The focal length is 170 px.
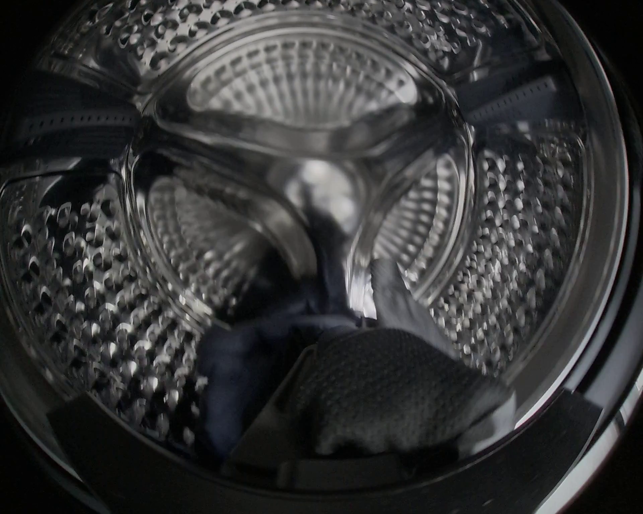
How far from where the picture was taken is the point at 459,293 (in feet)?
0.802

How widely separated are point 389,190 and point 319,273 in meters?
0.123

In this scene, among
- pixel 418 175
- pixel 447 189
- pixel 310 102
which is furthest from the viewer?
pixel 447 189

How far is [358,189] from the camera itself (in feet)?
0.546

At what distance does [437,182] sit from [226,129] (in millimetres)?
299

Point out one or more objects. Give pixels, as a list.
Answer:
- bluish cloth (240, 362)
- dark garment (394, 389)
- perforated drum wall (522, 221)

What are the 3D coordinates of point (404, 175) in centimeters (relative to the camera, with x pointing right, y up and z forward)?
(9.7, 9.5, 18.1)

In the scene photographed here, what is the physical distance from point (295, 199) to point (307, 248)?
0.175ft

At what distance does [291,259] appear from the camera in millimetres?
195

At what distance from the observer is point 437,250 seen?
282 mm

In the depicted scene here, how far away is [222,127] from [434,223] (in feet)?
1.103

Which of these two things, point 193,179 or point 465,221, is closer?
point 193,179

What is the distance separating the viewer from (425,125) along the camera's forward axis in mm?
177

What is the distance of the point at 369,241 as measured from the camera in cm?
19.3

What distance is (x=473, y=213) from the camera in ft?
0.760

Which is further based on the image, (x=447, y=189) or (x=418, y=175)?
(x=447, y=189)

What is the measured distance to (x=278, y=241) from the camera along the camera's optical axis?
0.614ft

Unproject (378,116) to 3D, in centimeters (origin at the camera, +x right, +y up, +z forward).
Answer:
(6.5, 15.7, 15.9)
